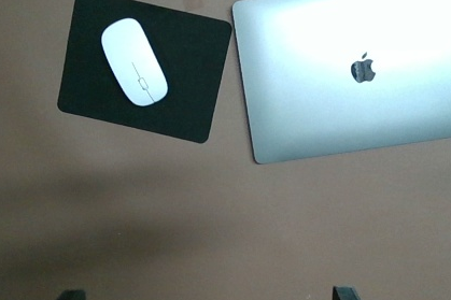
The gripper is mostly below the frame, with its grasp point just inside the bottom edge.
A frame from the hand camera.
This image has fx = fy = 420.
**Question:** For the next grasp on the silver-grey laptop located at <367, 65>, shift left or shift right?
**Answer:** right

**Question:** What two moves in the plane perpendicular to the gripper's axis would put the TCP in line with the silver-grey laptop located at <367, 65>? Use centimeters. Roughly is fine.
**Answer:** right: 17 cm; up: 12 cm

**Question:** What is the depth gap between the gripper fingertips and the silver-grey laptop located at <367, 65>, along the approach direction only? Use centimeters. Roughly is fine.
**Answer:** about 37 cm

